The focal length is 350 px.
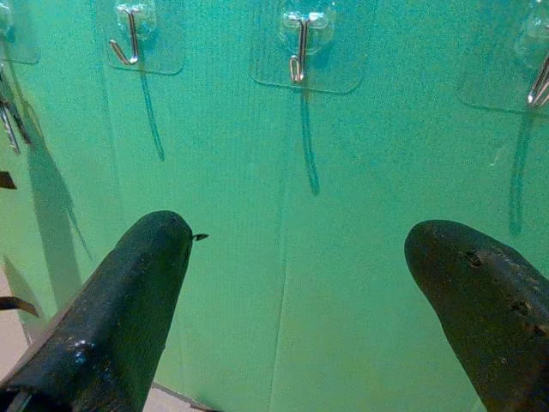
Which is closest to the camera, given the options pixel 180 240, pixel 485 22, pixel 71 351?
pixel 71 351

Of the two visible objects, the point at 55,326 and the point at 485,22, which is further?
the point at 485,22

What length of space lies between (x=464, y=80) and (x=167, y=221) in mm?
140

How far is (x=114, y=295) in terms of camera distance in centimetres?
6.1

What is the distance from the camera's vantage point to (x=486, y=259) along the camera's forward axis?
0.072 m

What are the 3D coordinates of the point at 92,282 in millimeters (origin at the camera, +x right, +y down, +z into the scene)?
(-34, 15, 65)

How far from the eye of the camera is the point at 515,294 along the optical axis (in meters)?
0.064

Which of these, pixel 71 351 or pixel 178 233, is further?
pixel 178 233

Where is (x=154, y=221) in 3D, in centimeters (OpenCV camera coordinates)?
(-3.0, 0.5, 8.6)

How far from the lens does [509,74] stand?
145mm

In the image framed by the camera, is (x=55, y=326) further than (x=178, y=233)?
No

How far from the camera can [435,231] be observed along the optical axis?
0.286ft

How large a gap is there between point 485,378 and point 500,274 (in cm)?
2.2

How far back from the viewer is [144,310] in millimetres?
67

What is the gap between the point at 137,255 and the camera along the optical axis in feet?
0.233

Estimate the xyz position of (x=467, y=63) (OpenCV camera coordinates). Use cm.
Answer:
(8.3, -6.0, 14.9)

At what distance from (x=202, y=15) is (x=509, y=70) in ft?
0.497

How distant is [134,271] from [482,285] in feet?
0.228

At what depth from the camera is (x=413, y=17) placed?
150 millimetres

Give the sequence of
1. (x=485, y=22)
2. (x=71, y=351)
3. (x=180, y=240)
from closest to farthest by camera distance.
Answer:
(x=71, y=351), (x=180, y=240), (x=485, y=22)

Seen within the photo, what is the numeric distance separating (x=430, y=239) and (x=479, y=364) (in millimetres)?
29

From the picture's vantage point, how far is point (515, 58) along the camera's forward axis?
14.2 cm
